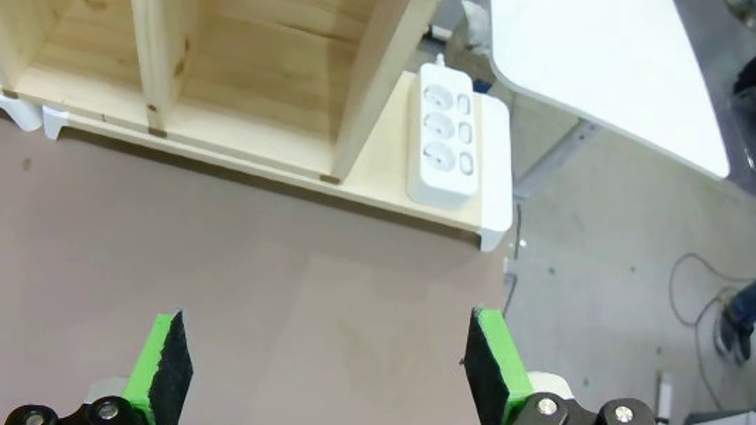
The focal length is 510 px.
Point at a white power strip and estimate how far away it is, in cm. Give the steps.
Pixel: (442, 99)
Edges: (409, 132), (474, 132)
Apparent span = 474 - 409 = 65 px
True span ≈ 7.7 cm
Depth = focal length × true span / apparent span = 510 × 7.7 / 65 = 60.4 cm
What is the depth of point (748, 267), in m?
1.90
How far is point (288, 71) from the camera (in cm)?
58.5
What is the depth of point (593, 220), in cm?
180.5
